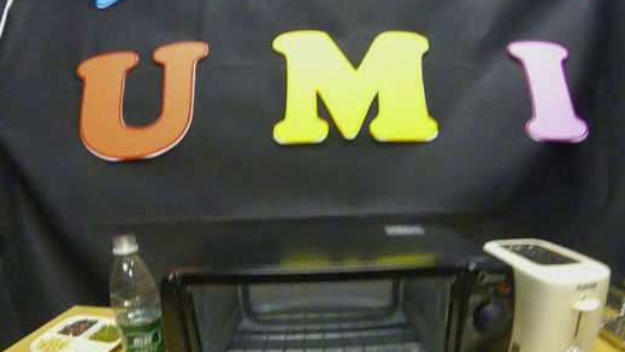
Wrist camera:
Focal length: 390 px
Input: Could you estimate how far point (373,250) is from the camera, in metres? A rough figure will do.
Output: 0.37 metres.
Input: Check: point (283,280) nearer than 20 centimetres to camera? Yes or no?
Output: No.
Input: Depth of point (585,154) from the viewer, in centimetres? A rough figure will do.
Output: 72 centimetres.
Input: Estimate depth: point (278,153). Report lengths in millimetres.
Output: 760 millimetres.
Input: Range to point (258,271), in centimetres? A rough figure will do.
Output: 31 centimetres.
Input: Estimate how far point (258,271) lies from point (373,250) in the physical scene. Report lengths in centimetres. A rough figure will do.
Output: 12 centimetres.
